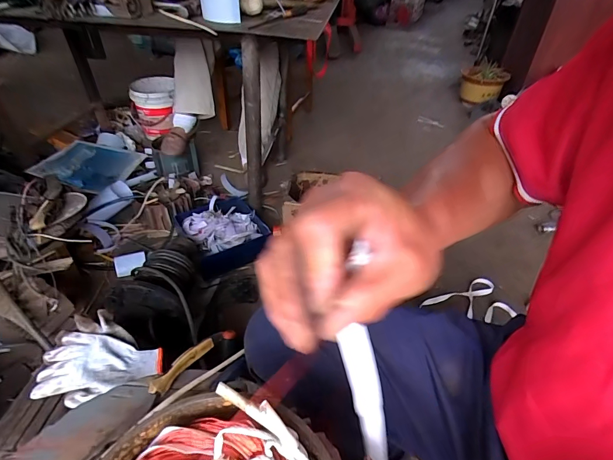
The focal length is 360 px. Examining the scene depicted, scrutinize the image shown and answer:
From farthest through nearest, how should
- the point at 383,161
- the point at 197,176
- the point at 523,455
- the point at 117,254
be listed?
the point at 383,161, the point at 197,176, the point at 117,254, the point at 523,455

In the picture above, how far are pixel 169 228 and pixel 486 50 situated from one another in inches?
87.33

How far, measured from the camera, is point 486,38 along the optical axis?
2253 millimetres

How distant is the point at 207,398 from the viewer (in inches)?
10.35

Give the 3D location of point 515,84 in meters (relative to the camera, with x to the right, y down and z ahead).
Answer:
(1.096, -0.765, 1.893)

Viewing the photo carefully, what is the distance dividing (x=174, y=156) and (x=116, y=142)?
45.9 cm

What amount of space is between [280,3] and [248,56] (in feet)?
0.565

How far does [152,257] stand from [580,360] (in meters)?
0.865

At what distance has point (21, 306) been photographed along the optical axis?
79.0 centimetres

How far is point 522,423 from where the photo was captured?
293mm

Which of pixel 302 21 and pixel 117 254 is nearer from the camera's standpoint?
pixel 302 21

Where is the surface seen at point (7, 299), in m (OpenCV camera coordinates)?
(-0.635, 0.148, 0.767)

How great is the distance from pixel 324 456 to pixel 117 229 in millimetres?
1207

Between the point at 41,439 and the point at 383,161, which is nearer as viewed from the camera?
the point at 41,439

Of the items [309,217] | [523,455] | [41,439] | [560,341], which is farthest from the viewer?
[41,439]

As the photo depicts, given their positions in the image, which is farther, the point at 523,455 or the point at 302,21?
the point at 302,21

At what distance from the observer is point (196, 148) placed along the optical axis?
1471 millimetres

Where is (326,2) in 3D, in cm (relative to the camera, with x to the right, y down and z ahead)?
(5.5, -64.4, 102.1)

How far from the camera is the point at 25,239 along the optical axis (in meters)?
0.836

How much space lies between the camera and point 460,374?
1.337 ft

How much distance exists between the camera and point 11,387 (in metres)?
0.837

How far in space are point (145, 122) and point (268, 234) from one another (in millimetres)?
1042

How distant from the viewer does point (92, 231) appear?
1.188 meters
